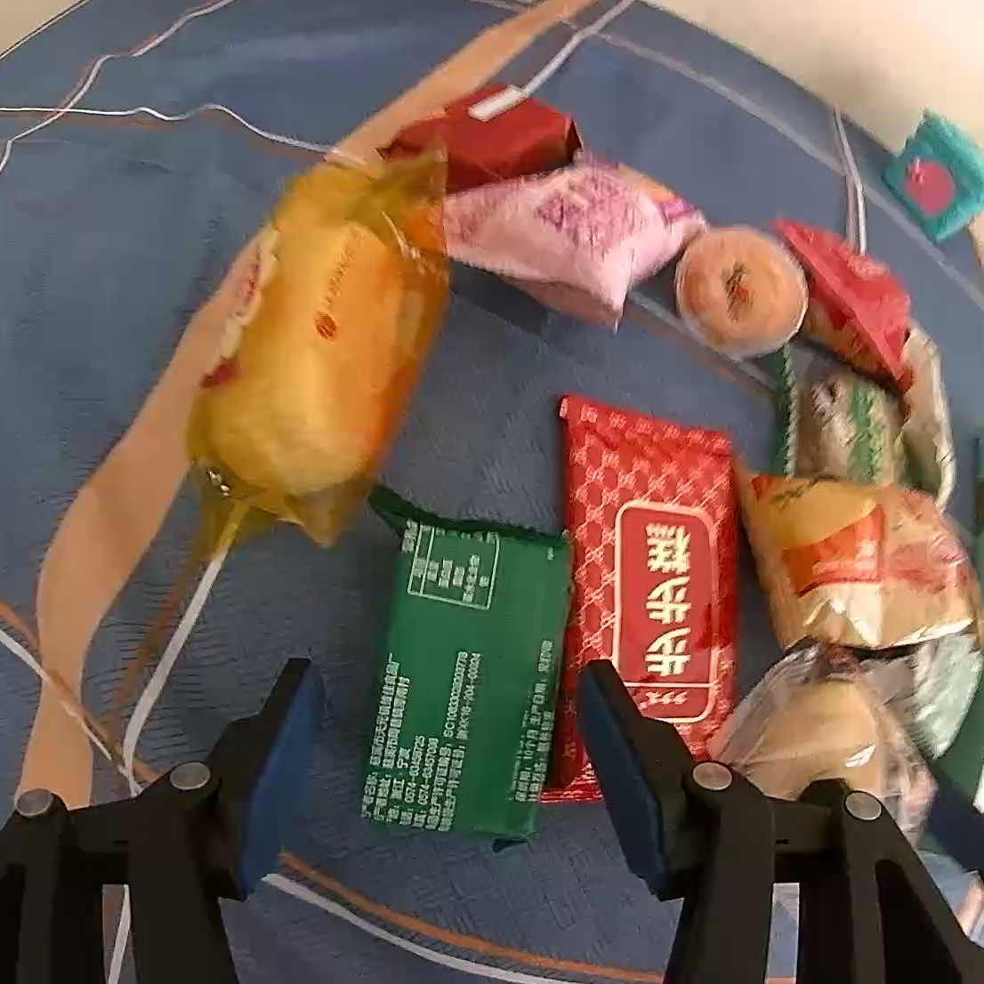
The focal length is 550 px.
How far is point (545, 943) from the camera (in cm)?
14.8
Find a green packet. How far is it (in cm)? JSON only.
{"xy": [471, 677], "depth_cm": 14.3}
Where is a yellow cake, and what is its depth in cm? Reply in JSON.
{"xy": [316, 357], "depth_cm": 12.4}
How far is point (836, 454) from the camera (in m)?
0.189
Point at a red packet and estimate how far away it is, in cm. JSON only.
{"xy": [649, 570], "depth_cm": 17.5}
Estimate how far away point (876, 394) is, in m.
0.197
